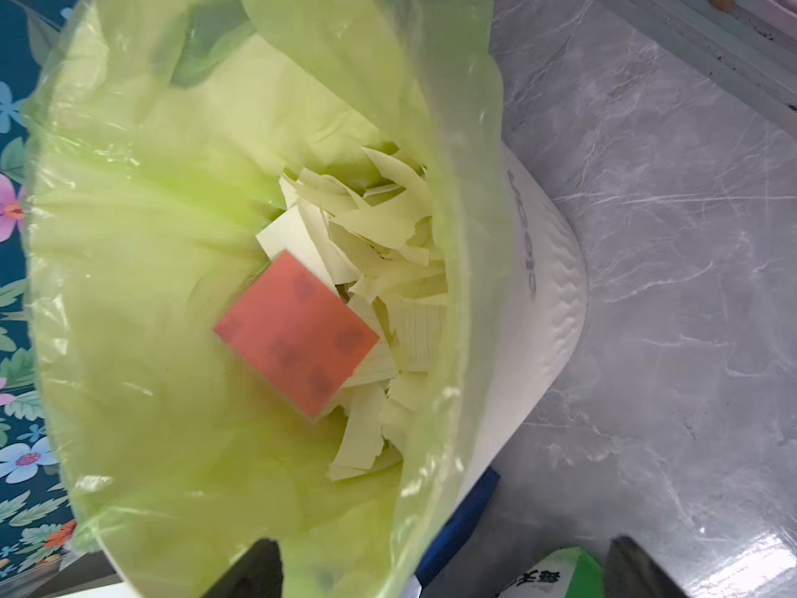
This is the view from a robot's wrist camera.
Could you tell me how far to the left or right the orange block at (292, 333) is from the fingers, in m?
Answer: Left by 0.10 m.
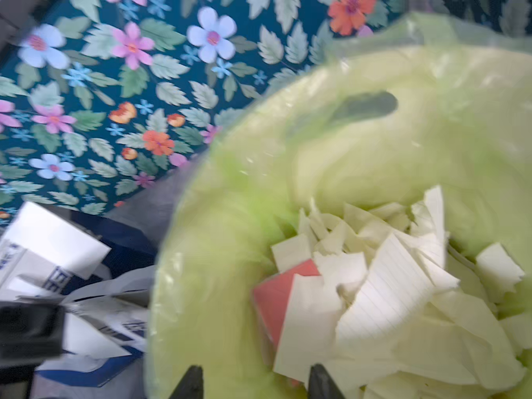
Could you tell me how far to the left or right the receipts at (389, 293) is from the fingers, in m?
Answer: Right by 0.13 m.
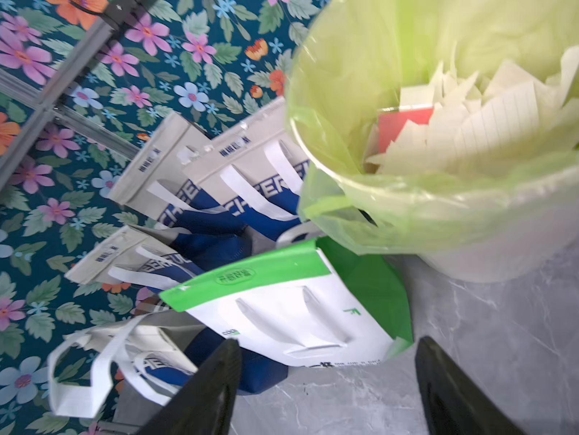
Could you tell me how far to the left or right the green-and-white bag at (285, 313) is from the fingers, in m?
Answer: Left by 0.04 m.
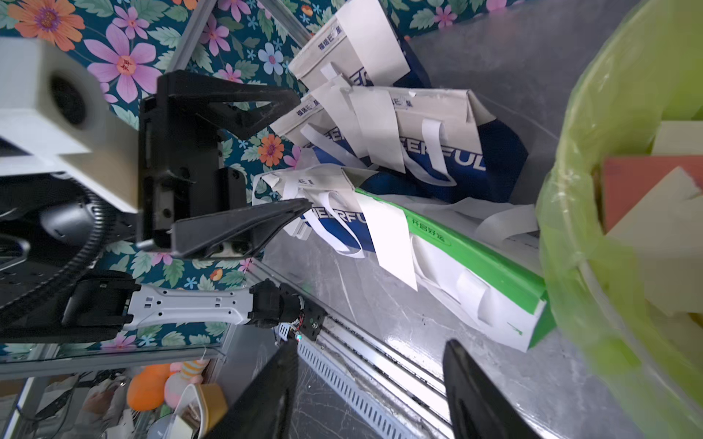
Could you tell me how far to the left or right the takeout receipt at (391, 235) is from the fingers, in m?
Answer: Right by 0.03 m.
